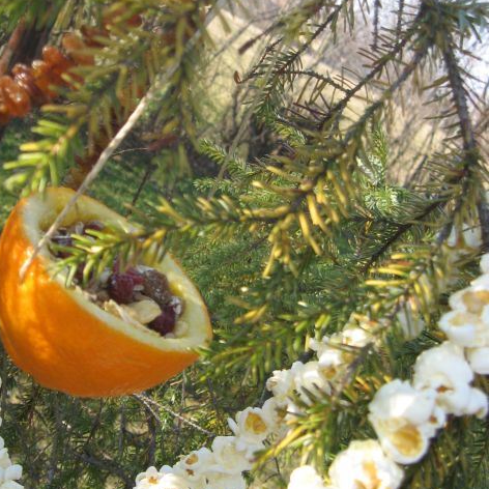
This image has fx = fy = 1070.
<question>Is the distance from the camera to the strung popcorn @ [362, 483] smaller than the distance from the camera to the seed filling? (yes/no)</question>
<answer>yes</answer>
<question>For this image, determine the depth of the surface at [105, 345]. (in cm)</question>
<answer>35.7 cm</answer>
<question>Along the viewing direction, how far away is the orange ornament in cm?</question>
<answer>35.1 cm</answer>
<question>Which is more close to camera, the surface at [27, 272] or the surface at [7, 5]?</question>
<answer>the surface at [7, 5]</answer>
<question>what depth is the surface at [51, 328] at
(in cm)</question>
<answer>35.6 cm</answer>
